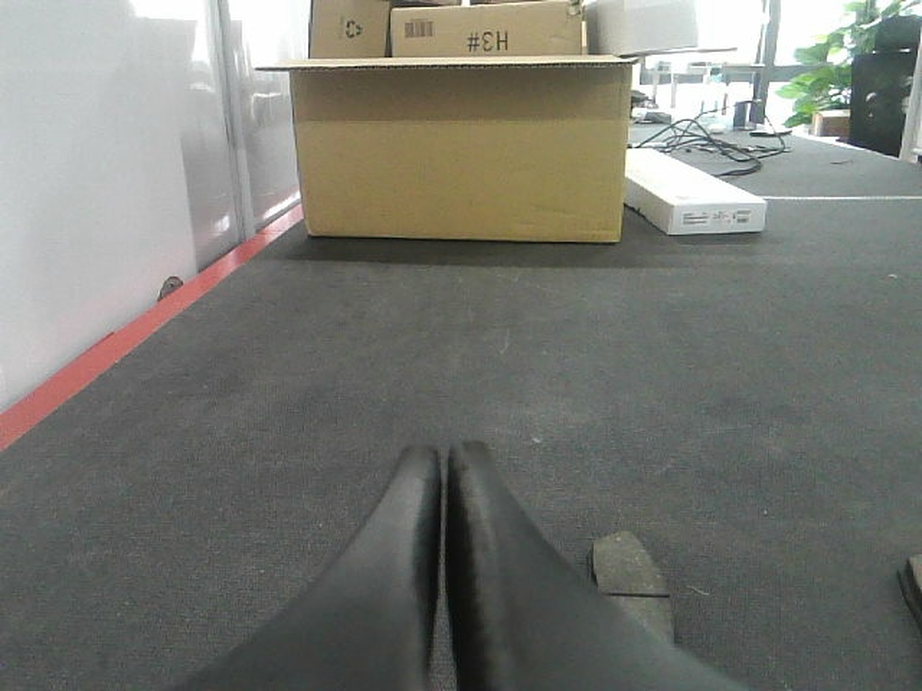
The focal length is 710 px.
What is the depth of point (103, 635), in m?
0.34
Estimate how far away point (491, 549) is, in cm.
8.5
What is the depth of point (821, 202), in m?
1.22
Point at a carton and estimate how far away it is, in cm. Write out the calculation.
Position in the image: (434, 147)
Opposite edges: (297, 148), (625, 148)
Span in the image = 625 - 297 = 328 px
True span ~ 44.3 cm
Distance from the camera = focal length * true span / span in the image = 710 * 44.3 / 328 = 95.9 cm
